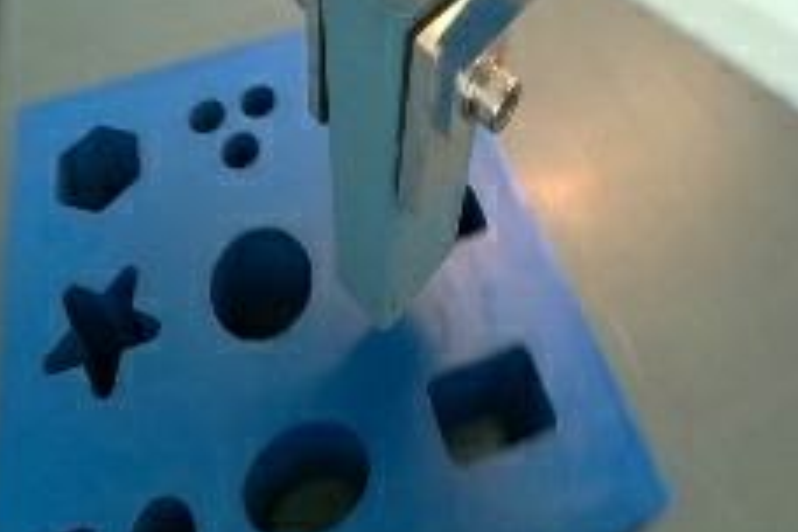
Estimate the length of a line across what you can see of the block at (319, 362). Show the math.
Physical size ≈ 23.7 cm
Endpoints: (1, 362), (603, 362)
Size in the image = 603 − 1 = 602 px
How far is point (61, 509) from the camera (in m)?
0.190
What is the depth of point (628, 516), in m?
0.186
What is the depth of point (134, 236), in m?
0.243
